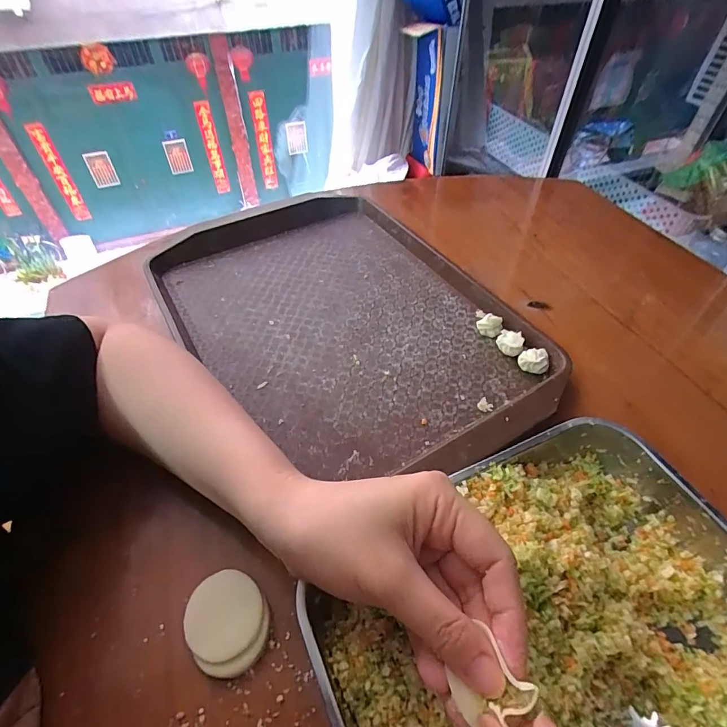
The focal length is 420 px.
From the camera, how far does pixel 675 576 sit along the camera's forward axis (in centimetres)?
25.8

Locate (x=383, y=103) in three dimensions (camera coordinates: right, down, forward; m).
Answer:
(0.073, -0.948, 1.512)

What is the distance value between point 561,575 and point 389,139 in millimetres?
1634

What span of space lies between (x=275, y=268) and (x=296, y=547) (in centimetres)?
36.3

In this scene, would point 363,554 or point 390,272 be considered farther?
point 390,272

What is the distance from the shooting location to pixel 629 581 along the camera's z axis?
25.3 cm

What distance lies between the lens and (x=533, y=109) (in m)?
1.110

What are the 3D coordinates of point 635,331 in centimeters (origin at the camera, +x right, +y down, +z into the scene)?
(28.2, -3.4, 43.0)

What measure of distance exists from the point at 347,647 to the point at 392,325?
0.282 meters

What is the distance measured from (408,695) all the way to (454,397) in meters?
0.218

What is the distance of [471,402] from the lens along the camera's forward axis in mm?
366

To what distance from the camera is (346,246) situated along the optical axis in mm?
531

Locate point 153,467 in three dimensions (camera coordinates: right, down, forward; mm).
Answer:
(-148, 73, 292)

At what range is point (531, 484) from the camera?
278 mm

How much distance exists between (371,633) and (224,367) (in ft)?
0.846

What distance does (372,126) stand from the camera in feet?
4.954

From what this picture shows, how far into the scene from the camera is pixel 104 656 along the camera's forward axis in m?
0.248

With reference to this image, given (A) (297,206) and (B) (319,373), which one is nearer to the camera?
(B) (319,373)

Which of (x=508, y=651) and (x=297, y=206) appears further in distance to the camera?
(x=297, y=206)

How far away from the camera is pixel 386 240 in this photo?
1.753 feet

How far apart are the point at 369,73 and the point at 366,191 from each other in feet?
3.617

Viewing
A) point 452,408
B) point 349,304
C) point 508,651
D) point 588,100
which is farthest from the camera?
point 588,100

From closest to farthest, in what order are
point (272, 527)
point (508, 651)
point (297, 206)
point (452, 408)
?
point (508, 651)
point (272, 527)
point (452, 408)
point (297, 206)
